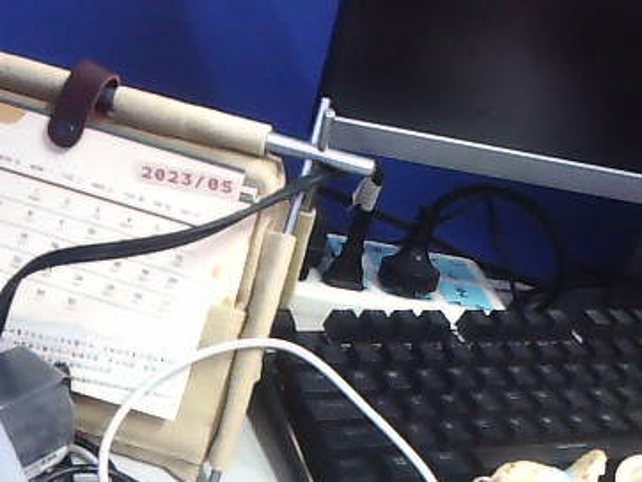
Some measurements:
Question: What's the depth to the surface at (25, 201)? Report lengths in centimeters.
Answer: 34.7

Question: In terms of distance from the camera, by what margin does the surface at (614, 188) exceed the surface at (94, 435)? Report lengths in centimeters.
Answer: 10.3

Question: What is the depth value of the surface at (119, 415)? Report lengths in centimeters.
Answer: 32.3

Question: Which of the two, the surface at (360, 149) or the surface at (279, 252), is further from the camera?
Answer: surface at (360, 149)

Question: Give the depth of the surface at (46, 397) relative to the camera. Report lengths in centimeters.
Answer: 30.4

Question: distance from the surface at (25, 201) to the surface at (94, 435)? Report lengths in centimeters.
Answer: 10.6

